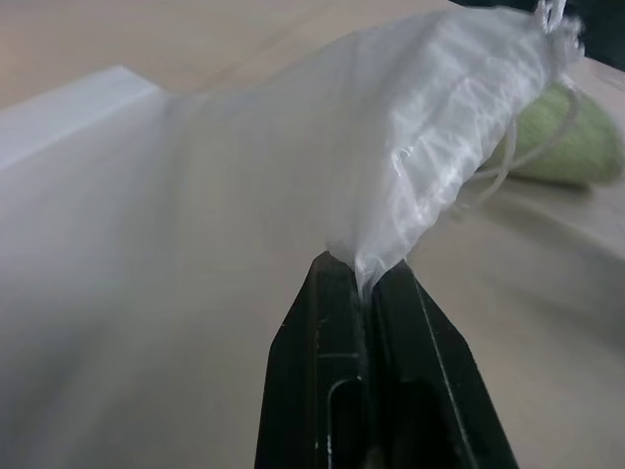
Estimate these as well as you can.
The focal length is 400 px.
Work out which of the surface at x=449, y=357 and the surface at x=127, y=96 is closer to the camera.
the surface at x=449, y=357
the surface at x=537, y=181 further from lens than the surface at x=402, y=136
yep
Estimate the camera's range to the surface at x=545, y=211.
0.24 metres
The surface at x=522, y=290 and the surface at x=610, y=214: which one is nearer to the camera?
the surface at x=522, y=290
